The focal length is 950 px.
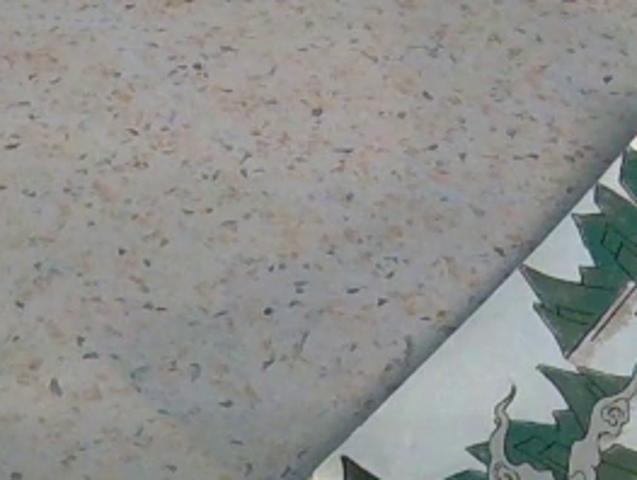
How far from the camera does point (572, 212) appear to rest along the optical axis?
9.32 inches

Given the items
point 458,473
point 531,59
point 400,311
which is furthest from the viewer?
point 531,59

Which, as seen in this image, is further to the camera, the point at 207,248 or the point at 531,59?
the point at 531,59

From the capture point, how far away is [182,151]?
0.243 metres

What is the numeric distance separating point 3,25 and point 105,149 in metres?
0.061

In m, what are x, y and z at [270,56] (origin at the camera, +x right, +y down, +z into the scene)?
(-0.015, -0.053, 0.275)

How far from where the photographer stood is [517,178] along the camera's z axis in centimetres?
25.4

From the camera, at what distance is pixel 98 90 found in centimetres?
25.5

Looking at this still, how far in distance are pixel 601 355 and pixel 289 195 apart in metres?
0.082

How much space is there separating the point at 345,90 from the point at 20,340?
120 mm

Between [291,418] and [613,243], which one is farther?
[613,243]

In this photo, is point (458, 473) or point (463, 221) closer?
point (458, 473)

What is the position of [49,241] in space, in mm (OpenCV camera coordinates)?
(-63, 0, 216)

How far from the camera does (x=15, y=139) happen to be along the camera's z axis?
0.238 m

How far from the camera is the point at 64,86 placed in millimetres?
254

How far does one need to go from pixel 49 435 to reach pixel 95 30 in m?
0.136

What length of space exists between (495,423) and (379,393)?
0.024m

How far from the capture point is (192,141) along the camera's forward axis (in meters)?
0.246

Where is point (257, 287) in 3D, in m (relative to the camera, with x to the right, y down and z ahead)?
(-0.014, 0.011, 0.216)

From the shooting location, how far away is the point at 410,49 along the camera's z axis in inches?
11.29

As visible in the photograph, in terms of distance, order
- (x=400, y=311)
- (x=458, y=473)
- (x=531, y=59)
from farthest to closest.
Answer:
(x=531, y=59) > (x=400, y=311) > (x=458, y=473)

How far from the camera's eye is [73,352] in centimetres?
19.6
